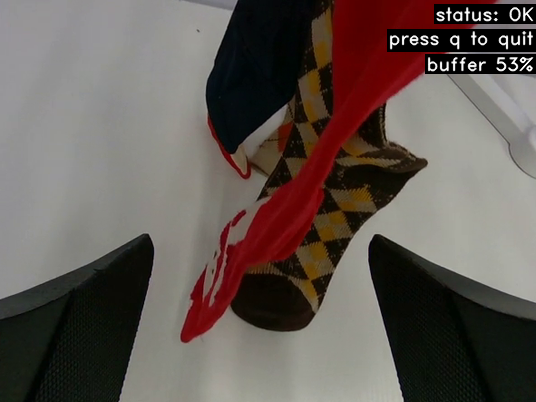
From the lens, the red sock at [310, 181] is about 0.110 m away.
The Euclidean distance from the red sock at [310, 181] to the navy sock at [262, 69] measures 0.120 m.
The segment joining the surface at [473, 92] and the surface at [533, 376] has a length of 0.440 m.
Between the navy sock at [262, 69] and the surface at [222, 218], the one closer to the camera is the navy sock at [262, 69].
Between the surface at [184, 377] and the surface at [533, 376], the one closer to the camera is the surface at [533, 376].
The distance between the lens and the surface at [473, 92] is 0.419 m.
